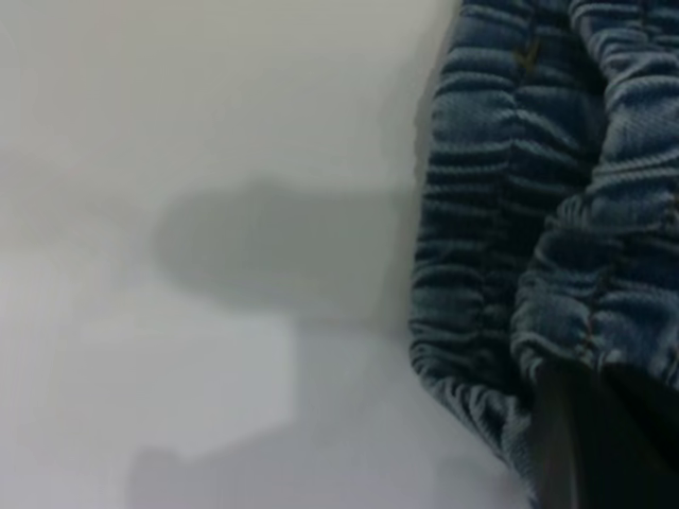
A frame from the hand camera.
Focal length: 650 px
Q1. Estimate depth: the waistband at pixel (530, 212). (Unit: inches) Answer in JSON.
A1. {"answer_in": 6.3}

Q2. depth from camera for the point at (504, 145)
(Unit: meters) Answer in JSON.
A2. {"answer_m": 0.158}

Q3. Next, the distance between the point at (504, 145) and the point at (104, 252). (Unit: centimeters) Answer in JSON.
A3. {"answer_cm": 11.0}

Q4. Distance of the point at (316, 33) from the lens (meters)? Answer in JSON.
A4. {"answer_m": 0.178}

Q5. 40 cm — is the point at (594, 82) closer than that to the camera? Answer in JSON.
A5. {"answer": true}

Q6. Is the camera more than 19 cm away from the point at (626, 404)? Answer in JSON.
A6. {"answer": false}

